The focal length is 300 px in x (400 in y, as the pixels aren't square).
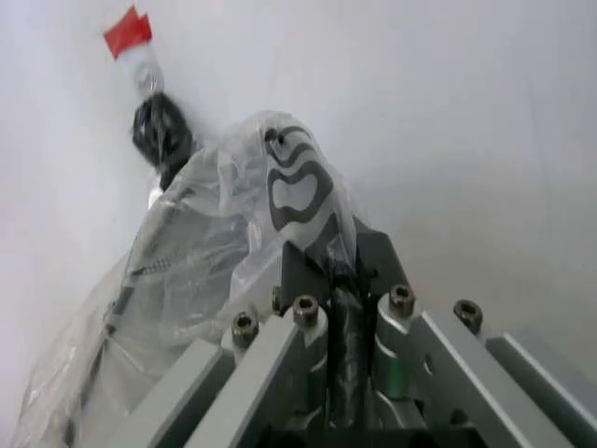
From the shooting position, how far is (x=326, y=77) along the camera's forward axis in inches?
13.39

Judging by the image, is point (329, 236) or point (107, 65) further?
point (107, 65)

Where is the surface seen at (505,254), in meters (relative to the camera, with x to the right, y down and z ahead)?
(0.249, 0.024, 0.358)

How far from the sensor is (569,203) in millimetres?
339

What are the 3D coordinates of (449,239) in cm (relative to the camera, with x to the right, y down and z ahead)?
(18.4, 1.1, 36.2)

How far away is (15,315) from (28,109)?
244mm

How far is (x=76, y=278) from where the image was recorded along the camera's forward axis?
436 millimetres

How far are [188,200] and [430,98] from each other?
0.916 ft

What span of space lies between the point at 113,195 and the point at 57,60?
0.138m

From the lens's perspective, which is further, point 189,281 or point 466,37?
point 466,37

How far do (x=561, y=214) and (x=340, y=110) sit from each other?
0.875 ft

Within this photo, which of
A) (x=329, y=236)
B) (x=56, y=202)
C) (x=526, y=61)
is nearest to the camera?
(x=329, y=236)

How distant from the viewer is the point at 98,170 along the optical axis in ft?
1.301

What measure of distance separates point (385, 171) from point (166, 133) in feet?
0.843

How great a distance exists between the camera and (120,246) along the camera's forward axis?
0.417m

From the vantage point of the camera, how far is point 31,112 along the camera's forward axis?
391 mm

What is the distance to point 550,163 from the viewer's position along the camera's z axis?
33.2 cm

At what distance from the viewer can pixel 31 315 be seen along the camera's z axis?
0.461m

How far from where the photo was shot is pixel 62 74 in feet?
1.233

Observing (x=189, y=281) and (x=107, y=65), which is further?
(x=107, y=65)

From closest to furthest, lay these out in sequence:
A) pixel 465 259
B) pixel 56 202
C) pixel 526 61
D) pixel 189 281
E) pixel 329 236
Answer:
1. pixel 329 236
2. pixel 189 281
3. pixel 526 61
4. pixel 465 259
5. pixel 56 202

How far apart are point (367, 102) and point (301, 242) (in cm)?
26.2

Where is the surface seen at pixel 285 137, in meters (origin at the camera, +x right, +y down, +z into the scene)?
(-0.004, -0.028, 0.125)
